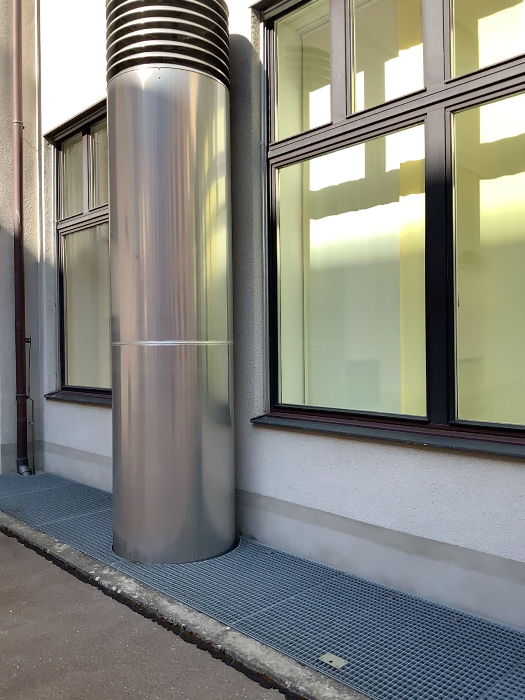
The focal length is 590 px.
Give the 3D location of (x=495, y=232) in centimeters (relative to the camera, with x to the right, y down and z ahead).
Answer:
(132, -66, 336)

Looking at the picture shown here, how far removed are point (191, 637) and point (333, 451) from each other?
1323 mm

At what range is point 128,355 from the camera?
138 inches

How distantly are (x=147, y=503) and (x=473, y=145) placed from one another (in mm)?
2813

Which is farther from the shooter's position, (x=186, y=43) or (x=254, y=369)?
(x=254, y=369)

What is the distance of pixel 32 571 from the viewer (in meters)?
3.47

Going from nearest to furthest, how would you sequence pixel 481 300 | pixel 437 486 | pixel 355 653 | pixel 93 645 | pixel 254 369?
pixel 355 653 < pixel 93 645 < pixel 437 486 < pixel 481 300 < pixel 254 369

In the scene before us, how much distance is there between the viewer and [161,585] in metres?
3.20

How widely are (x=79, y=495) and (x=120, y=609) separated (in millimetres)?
2114

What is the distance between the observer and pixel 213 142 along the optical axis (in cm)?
380

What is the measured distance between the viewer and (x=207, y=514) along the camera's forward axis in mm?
3607

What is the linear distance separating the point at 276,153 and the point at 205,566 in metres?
2.74

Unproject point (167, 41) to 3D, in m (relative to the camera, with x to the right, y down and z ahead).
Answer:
(-0.58, -1.84, 3.52)

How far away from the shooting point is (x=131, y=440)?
3512mm

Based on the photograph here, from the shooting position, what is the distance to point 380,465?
326 centimetres

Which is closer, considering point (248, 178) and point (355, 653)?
point (355, 653)

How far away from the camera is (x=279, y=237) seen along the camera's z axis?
13.6 ft

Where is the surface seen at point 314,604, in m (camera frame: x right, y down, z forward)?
(0.25, 1.28, 2.94)

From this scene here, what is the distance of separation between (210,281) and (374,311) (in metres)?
1.12

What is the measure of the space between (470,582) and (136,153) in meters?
2.97

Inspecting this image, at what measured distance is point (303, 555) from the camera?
3633mm

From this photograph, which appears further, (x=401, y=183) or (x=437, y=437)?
(x=401, y=183)

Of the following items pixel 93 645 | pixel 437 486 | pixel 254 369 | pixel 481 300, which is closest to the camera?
pixel 93 645
